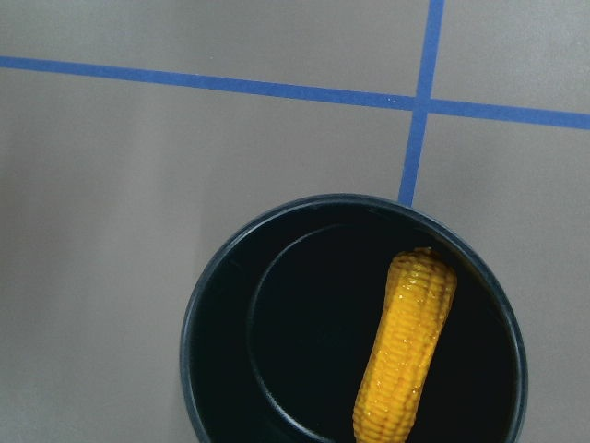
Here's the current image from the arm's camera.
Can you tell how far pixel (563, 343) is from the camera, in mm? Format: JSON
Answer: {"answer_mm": 271}
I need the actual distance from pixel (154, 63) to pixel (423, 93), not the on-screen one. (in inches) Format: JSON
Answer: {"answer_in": 8.4}
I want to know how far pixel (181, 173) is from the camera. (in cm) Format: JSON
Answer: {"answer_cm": 33.5}
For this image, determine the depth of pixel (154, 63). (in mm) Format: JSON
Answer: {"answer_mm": 345}
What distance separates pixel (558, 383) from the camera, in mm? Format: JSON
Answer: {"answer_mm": 271}
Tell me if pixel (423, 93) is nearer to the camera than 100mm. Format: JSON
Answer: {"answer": false}
